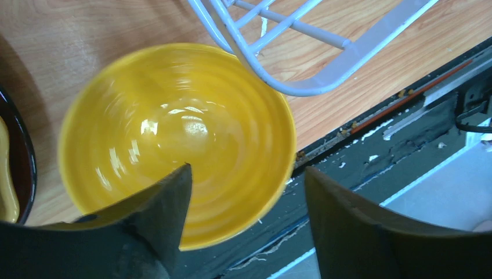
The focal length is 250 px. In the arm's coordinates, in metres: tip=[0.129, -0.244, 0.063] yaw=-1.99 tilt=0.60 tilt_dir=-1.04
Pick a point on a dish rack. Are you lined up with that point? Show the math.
Dish rack: at (302, 89)
Going straight down, the gripper lands at: (226, 143)
Offset right in the image ≈ -0.009 m, ignoring height (the point only appears right of the landing spot because of the viewpoint)
Offset up in the image ≈ 0.063 m
Image right, in the arm's axes = (cos(yaw), sin(yaw)) = (cos(-1.99), sin(-1.99)) = (-0.407, -0.913)
Image up, in the arm's axes = (-sin(yaw), cos(yaw)) = (0.913, -0.407)
Move = offset right · image right + offset up · image up = -0.009 · (-0.407, -0.913) + 0.063 · (0.913, -0.407) = (0.061, -0.017) m
New position = tip + move = (0.129, -0.244) + (0.061, -0.017) = (0.190, -0.261) m
Length of the move = √(0.061² + (-0.017)²) = 0.063 m
Lined up (within 0.02 m)? 0.063 ≥ 0.02, so no
